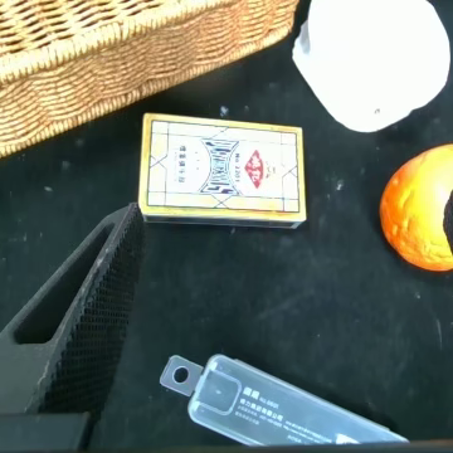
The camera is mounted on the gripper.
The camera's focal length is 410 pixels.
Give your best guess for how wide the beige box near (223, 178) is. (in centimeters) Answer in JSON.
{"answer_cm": 6.2}
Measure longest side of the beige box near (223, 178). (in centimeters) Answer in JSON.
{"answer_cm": 9.4}
